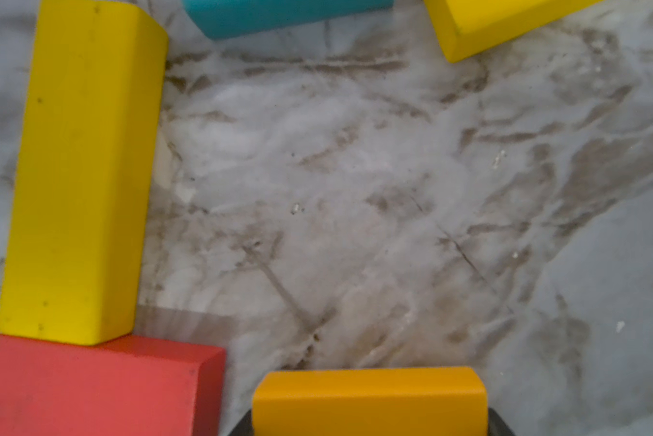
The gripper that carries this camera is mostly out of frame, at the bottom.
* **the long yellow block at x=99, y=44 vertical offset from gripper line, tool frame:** Up by 93 millimetres
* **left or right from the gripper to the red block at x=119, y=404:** Left
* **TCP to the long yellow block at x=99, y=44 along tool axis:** 42 millimetres
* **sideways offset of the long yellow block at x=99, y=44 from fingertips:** Left by 78 millimetres
